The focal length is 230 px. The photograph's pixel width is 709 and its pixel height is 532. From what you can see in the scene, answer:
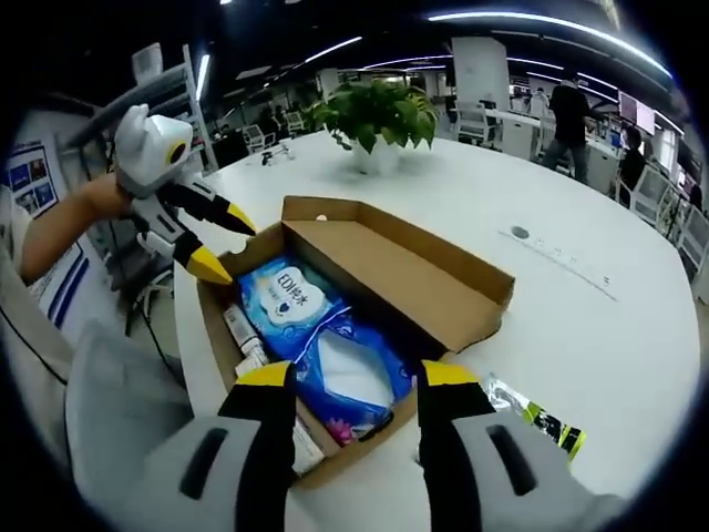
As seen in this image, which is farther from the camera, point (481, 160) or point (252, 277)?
point (481, 160)

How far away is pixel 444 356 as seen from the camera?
15.0 centimetres

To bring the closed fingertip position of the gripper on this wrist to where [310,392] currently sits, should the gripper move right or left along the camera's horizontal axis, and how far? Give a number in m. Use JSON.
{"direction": "left", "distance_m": 0.050}

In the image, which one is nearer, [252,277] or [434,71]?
[252,277]

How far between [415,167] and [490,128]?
8.936 feet

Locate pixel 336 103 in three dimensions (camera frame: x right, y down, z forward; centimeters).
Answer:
(-5.0, -41.9, 51.3)

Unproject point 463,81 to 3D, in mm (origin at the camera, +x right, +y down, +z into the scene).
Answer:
(2418, -4033, 3619)

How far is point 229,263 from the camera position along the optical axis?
0.30m

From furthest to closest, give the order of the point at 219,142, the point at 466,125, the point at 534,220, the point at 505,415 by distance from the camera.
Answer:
the point at 466,125 → the point at 219,142 → the point at 534,220 → the point at 505,415

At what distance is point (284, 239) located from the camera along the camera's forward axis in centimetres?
34.6

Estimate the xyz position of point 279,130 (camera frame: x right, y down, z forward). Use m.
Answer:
(-1.787, -3.119, 4.686)

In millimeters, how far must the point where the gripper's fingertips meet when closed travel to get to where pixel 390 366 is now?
70

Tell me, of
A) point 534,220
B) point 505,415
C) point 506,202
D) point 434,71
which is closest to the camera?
point 505,415

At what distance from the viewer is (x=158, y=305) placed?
147.0cm

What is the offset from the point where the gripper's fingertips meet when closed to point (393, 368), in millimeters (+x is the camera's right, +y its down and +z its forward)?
(22, 36, 56)

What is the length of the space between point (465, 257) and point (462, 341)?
15.4cm

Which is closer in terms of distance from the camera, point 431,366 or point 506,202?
point 431,366

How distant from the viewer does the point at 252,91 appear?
4.45m

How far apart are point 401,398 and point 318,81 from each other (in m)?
6.83

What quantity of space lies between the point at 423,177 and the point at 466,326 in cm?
52.2

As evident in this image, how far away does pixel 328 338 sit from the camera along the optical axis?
22.2 cm

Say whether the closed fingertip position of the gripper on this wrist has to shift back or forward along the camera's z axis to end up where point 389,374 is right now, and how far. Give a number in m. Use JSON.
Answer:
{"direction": "forward", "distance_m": 0.055}

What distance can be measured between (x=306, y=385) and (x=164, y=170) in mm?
239

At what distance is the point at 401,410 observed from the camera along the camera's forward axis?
0.14 m

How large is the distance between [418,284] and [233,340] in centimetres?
23.6

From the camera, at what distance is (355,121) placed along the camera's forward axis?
0.53 m

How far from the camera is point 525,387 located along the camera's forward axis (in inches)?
6.90
